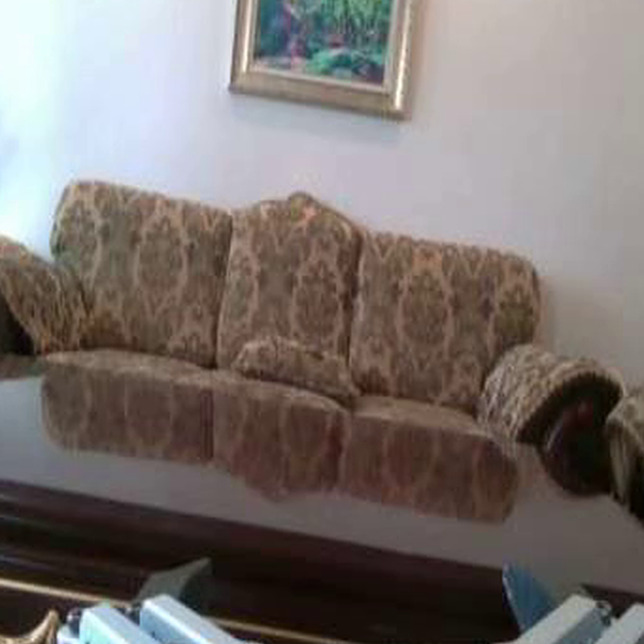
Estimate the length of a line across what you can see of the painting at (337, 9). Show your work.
Real span: about 79.2 cm
Edge pixels: (240, 1), (415, 17)
Apparent span = sqrt((415 - 240)^2 + (17 - 1)^2) = 176 px
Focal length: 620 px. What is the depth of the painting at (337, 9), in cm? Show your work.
Depth = focal length * real span / apparent span = 620 * 79.2 / 176 = 279.0 cm
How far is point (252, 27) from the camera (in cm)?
279.2
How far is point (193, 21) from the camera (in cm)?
281.3
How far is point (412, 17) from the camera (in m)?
2.772
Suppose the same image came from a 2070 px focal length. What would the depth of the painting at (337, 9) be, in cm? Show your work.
Depth = focal length * real span / apparent span = 2070 * 79.2 / 176 = 931.5 cm
